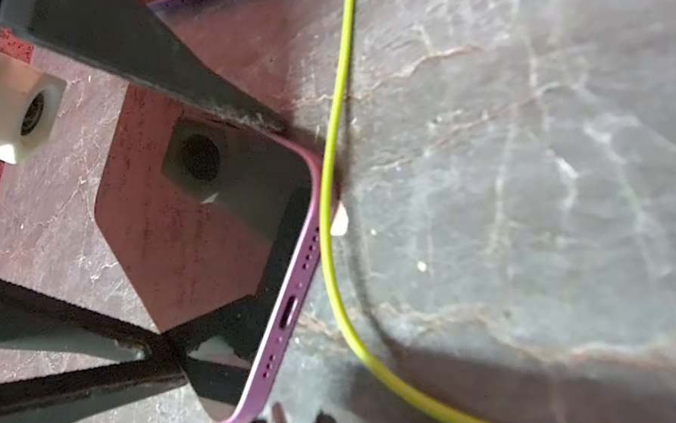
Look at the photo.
[request] Estimate the camera's range to point (104, 299).
[reply] 22.7 cm
[request] Depth order question: does point (474, 396) come after point (52, 326) going away from the camera? Reply YES or NO.
[reply] NO
[request] Between point (342, 323) and point (243, 204), which is further from where the shot was taken?
[reply] point (243, 204)
